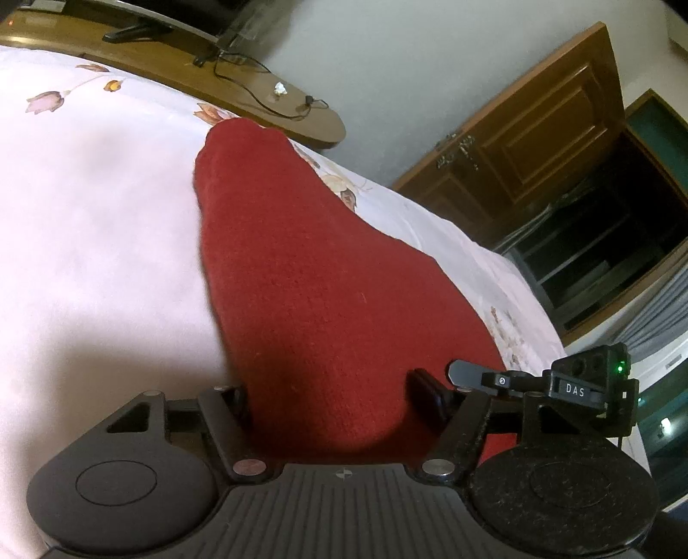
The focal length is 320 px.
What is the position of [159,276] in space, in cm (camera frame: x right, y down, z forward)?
(-9.4, -1.0, 14.2)

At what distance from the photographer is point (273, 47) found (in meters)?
0.745

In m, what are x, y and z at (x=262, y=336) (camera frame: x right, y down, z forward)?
(-0.032, 0.015, 0.121)

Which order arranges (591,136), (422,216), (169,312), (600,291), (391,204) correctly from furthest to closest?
(600,291) → (591,136) → (422,216) → (391,204) → (169,312)

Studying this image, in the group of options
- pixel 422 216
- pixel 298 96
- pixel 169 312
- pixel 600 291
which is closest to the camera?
pixel 169 312

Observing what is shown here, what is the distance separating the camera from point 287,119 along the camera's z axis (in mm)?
653

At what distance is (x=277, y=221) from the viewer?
5.78 inches

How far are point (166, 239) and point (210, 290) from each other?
0.039m

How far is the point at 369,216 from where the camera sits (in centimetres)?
37.3

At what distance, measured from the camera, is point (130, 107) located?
0.583 ft

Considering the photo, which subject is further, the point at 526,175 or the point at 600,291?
the point at 600,291

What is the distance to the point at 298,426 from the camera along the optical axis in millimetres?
107

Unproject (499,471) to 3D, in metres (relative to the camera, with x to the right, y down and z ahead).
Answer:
(0.032, 0.037, 0.055)

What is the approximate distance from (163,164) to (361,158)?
1.184 meters

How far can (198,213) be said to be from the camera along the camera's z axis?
18.2 cm

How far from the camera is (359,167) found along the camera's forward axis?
1.289 meters

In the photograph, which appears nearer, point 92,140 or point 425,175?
point 92,140

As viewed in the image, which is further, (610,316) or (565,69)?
(610,316)

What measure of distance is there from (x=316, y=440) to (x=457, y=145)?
1.341 meters

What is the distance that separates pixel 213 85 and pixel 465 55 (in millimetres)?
943

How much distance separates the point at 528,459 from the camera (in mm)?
57

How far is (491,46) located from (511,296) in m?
0.980

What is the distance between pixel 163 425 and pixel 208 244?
0.335ft
